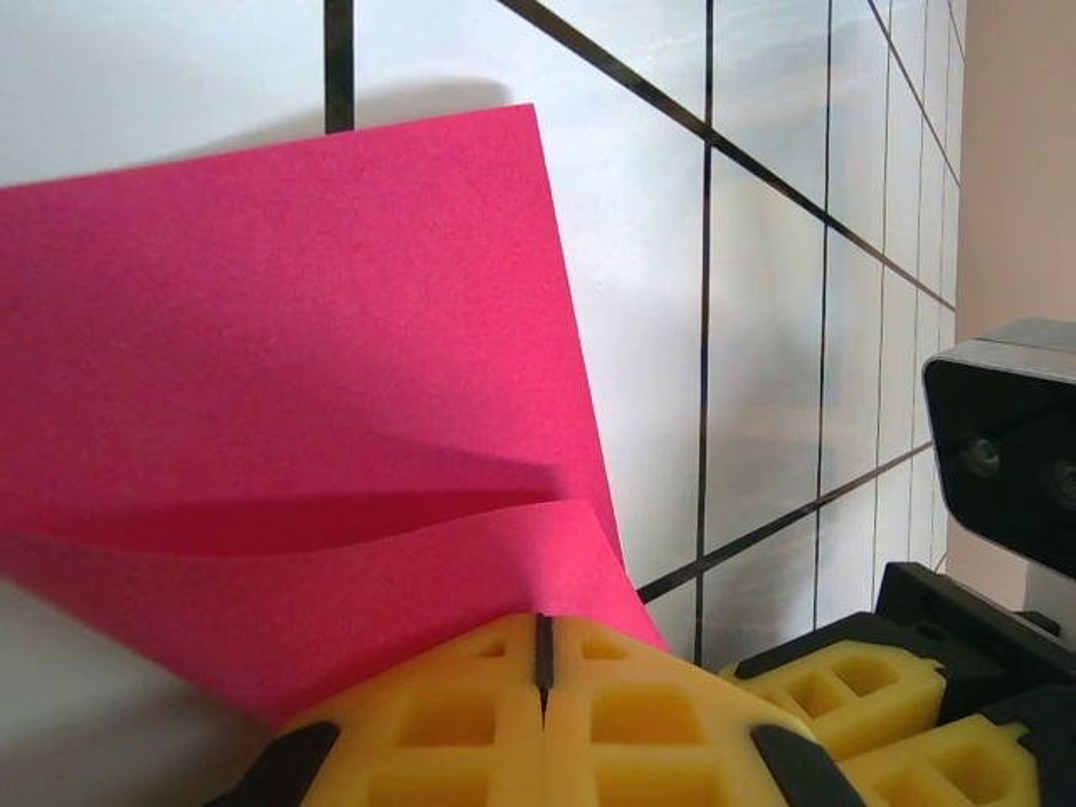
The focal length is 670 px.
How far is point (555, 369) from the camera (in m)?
0.105
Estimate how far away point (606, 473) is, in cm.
11.9
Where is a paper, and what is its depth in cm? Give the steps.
Location: (286, 360)
Edges: (240, 153), (344, 676)
Size in the image = √((344 - 240)² + (676 - 153)²) = 533 px
True size ≈ 5.6 cm
Distance from the camera = focal length × true size / size in the image = 670 × 5.6 / 533 = 7.0 cm
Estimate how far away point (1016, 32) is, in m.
0.568
